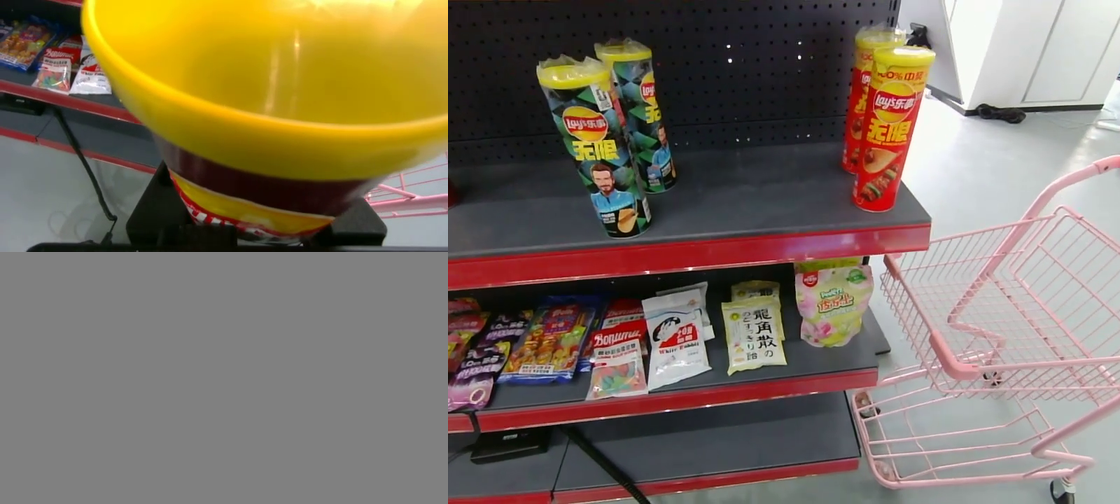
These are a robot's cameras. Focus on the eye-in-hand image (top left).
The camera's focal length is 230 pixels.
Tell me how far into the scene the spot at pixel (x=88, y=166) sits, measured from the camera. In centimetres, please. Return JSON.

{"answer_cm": 110.8}

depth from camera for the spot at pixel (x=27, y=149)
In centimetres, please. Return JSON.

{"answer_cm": 115.1}

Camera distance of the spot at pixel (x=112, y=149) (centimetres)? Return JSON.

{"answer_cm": 110.1}

